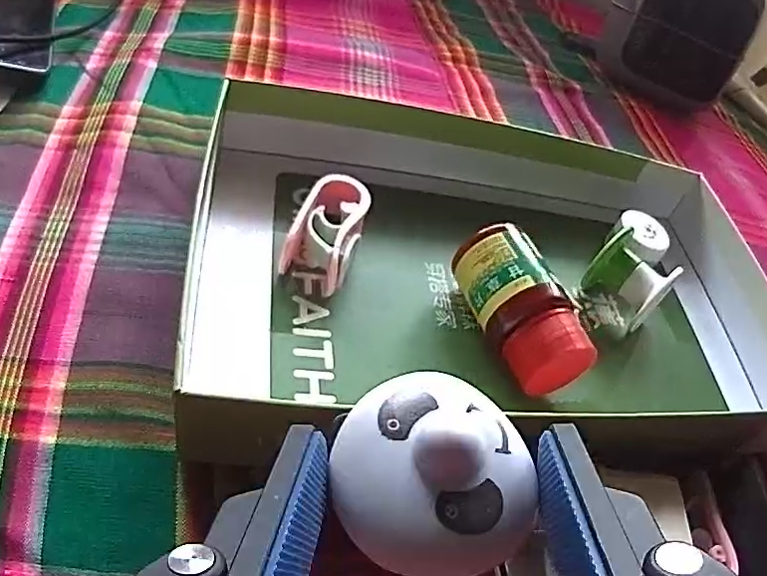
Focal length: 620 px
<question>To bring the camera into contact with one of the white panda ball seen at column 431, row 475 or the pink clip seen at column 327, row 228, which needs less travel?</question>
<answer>the white panda ball</answer>
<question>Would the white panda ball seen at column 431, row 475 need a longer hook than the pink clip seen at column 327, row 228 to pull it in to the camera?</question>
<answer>no</answer>
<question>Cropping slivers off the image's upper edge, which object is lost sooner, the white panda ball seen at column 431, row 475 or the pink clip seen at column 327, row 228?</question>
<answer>the pink clip</answer>
